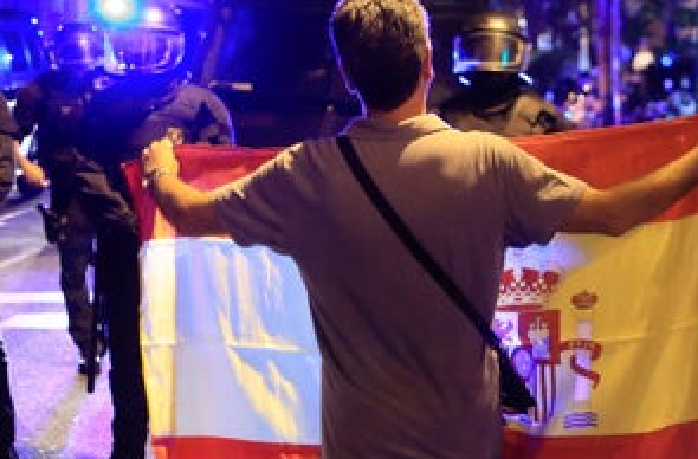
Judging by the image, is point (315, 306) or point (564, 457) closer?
point (315, 306)

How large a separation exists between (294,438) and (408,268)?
120 centimetres

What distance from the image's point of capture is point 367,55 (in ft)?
12.3

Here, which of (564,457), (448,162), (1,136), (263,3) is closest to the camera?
(448,162)

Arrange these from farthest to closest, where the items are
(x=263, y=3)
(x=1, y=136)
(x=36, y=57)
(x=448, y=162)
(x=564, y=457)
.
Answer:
(x=36, y=57), (x=263, y=3), (x=1, y=136), (x=564, y=457), (x=448, y=162)

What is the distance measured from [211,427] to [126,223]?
108 inches

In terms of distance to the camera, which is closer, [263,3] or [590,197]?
[590,197]

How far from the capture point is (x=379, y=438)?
380cm

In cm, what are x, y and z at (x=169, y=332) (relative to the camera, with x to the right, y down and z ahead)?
(-53, 30, 494)

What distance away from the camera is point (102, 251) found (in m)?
7.52

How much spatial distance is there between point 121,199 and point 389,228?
396 cm

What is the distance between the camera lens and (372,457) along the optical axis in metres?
3.80

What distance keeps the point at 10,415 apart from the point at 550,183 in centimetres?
444

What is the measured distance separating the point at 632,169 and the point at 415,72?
3.05 feet

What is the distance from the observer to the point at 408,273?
12.3 feet

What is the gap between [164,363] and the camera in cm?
491

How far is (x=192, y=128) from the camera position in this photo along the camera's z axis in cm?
735

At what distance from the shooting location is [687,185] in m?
3.96

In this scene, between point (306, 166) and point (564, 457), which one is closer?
point (306, 166)

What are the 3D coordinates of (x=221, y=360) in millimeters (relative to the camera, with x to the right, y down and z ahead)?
(-372, 384, 4886)

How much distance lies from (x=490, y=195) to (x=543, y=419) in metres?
1.06

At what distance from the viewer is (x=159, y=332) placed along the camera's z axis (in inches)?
195

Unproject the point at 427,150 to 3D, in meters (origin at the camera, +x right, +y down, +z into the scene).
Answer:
(0.17, -0.18, 3.72)
